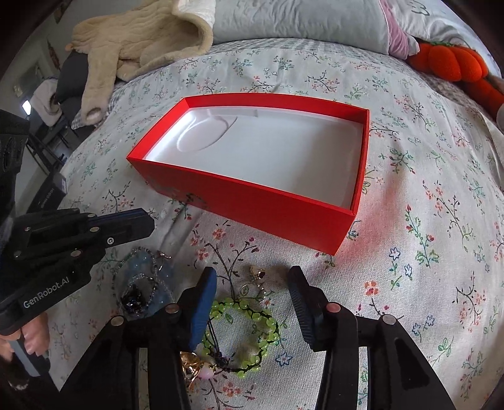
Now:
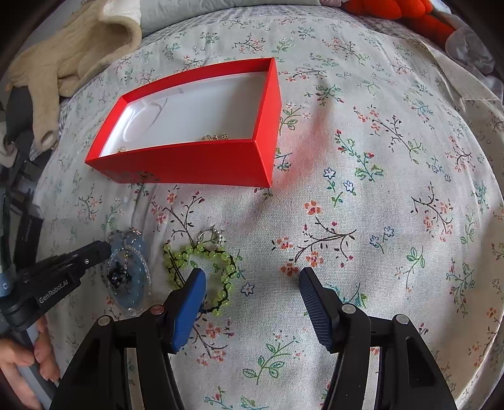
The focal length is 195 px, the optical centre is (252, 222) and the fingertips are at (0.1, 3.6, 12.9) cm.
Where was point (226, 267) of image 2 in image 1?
[267, 333]
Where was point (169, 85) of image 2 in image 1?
[242, 103]
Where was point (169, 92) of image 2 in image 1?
[241, 111]
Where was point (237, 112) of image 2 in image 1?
[321, 161]
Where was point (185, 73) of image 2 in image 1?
[262, 96]
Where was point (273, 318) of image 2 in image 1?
[302, 392]
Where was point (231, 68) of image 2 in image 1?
[320, 107]
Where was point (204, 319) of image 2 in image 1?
[224, 376]
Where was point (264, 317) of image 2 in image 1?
[293, 389]
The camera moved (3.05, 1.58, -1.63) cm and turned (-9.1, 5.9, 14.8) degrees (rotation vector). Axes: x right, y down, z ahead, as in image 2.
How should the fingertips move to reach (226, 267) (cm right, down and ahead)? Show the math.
Match in image 1: (267, 333)
Lens distortion: too large to triangulate
Depth by eye ~ 13.3 cm
Right of the camera = (x - centre x) * depth / focal length = (226 - 252) * 13.3 / 195 = -1.8 cm
Down from the camera = (y - centre y) * depth / focal length = (267 - 222) * 13.3 / 195 = 3.1 cm
Offset = (right, down, depth) - fingertips = (-1.8, 3.1, 13.3) - (0.1, 3.6, 12.9) = (-1.9, -0.5, 0.4) cm
Between the fingers? yes
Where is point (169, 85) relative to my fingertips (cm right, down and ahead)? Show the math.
Match in image 1: (242, 103)
Lens distortion: too large to triangulate
Depth by eye ~ 14.5 cm
Right of the camera ~ -8.3 cm
Down from the camera ~ -13.5 cm
Offset = (right, down, depth) - fingertips = (-8.3, -13.5, 14.5) - (0.1, 3.6, 12.9) = (-8.4, -17.1, 1.6) cm
Between the fingers? no
